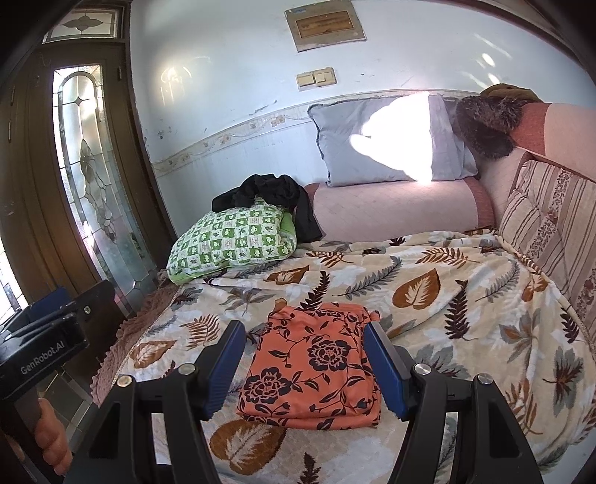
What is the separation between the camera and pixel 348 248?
31.60 inches

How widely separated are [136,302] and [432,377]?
1.341 metres

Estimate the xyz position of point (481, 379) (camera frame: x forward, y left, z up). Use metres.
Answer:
(0.061, -0.071, -0.047)

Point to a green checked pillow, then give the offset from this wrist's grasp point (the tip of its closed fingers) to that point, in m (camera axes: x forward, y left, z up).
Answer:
(231, 242), offset (0.629, 0.245, 0.103)

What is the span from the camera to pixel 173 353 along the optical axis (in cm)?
50.3

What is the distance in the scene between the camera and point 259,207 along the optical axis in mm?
835

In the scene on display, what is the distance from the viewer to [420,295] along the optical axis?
1.750 ft

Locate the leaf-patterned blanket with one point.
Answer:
(465,305)

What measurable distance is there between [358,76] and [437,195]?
0.630 meters

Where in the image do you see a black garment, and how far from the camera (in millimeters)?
(275, 201), 871 millimeters

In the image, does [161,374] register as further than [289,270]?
No

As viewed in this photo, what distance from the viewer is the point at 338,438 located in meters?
0.279

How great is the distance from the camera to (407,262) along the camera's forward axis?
0.661 m

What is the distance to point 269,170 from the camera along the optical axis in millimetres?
1071

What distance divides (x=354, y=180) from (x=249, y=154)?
558 mm

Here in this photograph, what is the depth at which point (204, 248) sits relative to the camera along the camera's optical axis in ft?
2.497

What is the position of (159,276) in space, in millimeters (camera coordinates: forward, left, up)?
(890, 643, -65)

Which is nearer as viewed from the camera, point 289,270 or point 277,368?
point 277,368

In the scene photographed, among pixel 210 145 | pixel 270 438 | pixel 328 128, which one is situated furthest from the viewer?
pixel 210 145

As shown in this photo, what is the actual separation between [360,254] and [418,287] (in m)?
0.255

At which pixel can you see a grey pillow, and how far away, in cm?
(391, 145), 76.6 cm
